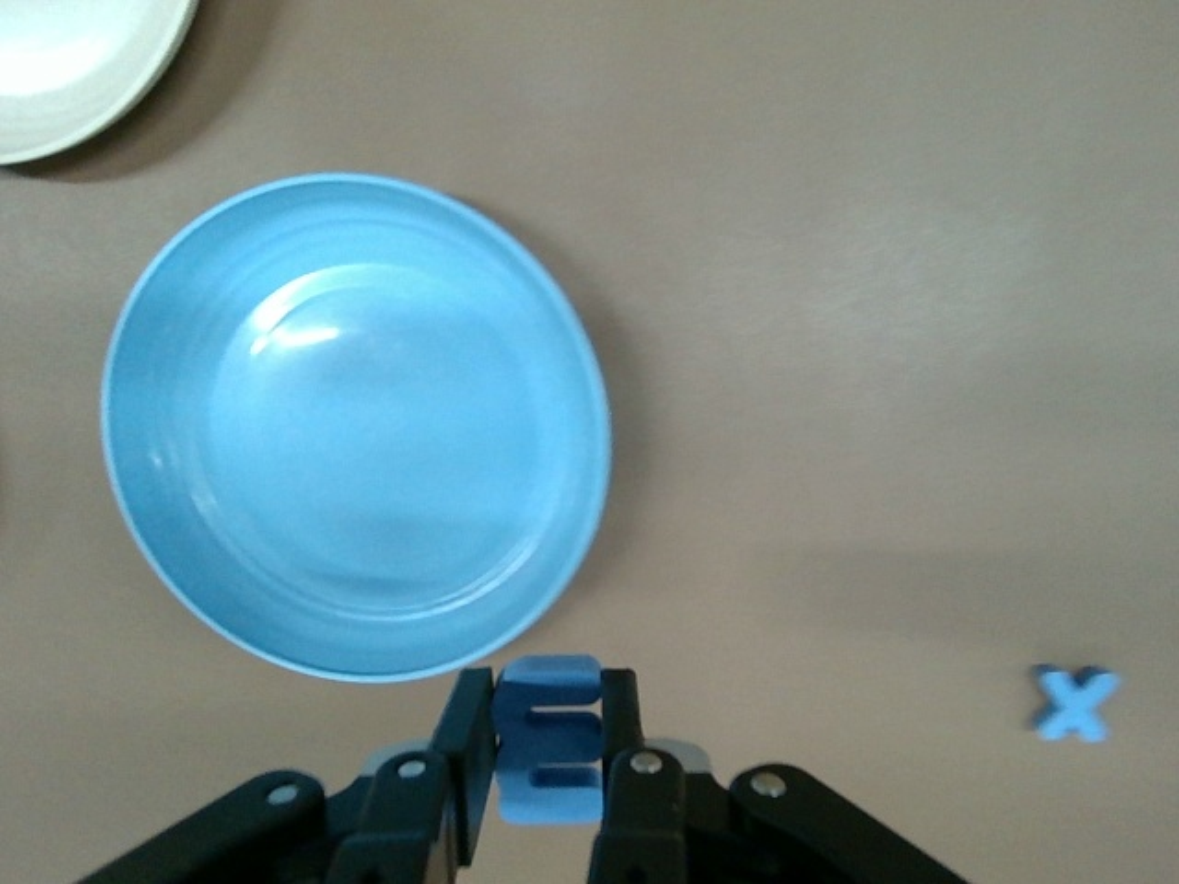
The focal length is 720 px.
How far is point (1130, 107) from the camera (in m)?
0.26
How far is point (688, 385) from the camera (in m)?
0.29
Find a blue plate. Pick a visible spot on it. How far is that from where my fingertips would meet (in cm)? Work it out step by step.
Where the fingertips would meet: pixel (546, 704), depth ≈ 16.4 cm
Blue plate: pixel (358, 418), depth ≈ 29.4 cm
Forward = object depth − fingertip depth = 29.4 − 16.4 = 13.0 cm
Right of the fingertips ≈ -8.6 cm
Down from the fingertips ≈ -7.0 cm
Straight-line distance = √(forward² + right² + down²) = √(13.0² + (-8.6)² + (-7.0)²) = 17.1 cm
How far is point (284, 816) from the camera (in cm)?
10.3
